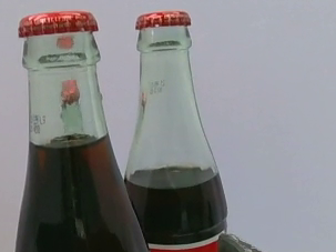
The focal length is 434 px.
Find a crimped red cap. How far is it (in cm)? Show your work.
Location: (58, 22)
Edge pixels: (19, 26), (94, 19)
Size in the image = √((94 - 19)² + (26 - 19)²) = 75 px
True size ≈ 2.6 cm
Depth = focal length · true size / size in the image = 434 · 2.6 / 75 = 15.0 cm
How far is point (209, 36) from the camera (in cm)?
49.0
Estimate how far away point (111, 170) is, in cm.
16.4
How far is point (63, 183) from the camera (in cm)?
15.7
